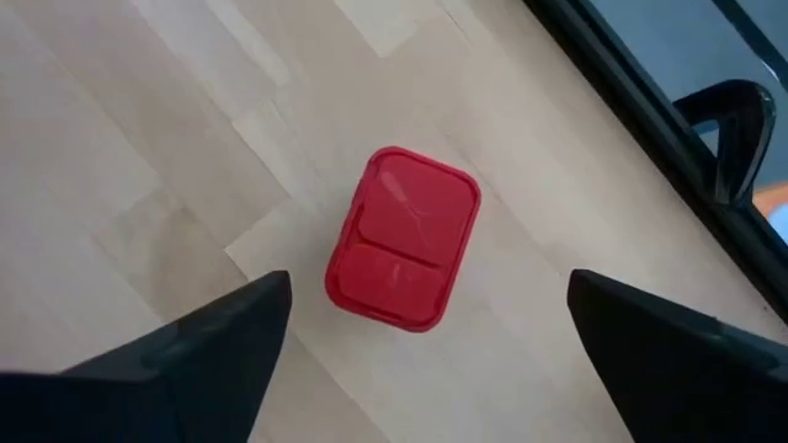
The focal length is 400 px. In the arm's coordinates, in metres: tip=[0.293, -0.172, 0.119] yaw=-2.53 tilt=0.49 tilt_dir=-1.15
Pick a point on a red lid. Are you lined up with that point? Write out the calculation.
Red lid: pixel (416, 198)
Going straight down, the gripper lands at: (410, 286)
Gap right in the picture: about 0.002 m
Gap up in the picture: about 0.034 m
Picture right, in the arm's axes = (cos(yaw), sin(yaw)) = (cos(-2.53), sin(-2.53)) = (-0.819, -0.574)
Picture up, in the arm's axes = (-sin(yaw), cos(yaw)) = (0.574, -0.819)
Move = gap right * picture right + gap up * picture up = 0.002 * (-0.819, -0.574) + 0.034 * (0.574, -0.819) = (0.018, -0.029) m
New position = tip + move = (0.293, -0.172) + (0.018, -0.029) = (0.311, -0.201) m
Length of the move = sqrt(0.018^2 + (-0.029)^2) = 0.034 m
Lined up (within 0.02 m)? 0.034 >= 0.02, so no
